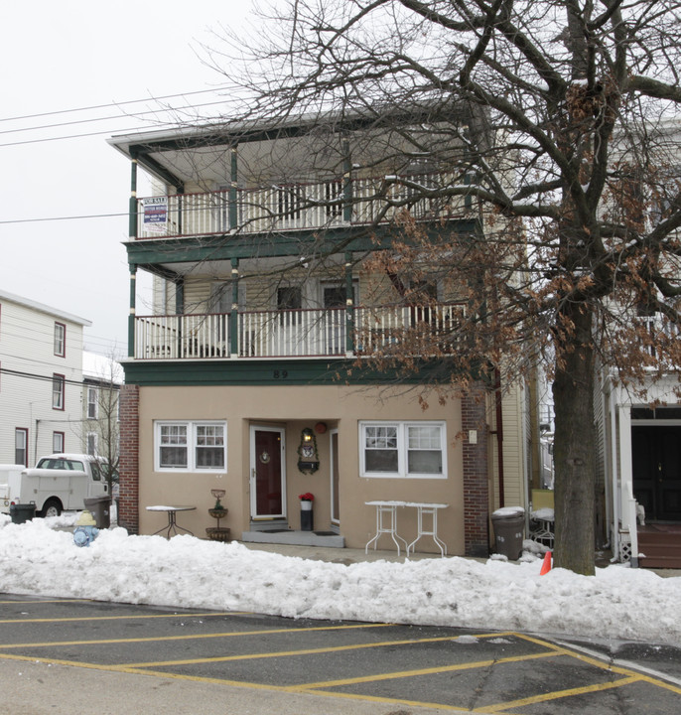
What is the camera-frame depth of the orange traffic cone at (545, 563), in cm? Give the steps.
Edge pixels: (550, 551), (543, 575)
Real size parallel to the image plane: about 33.5 cm
Size in pixels = sqrt((550 - 543)^2 + (575 - 551)^2) = 25 px
Focal length: about 710 px
Distance from the camera = focal length * real size / size in pixels = 710 * 33.5 / 25 = 951.4 cm
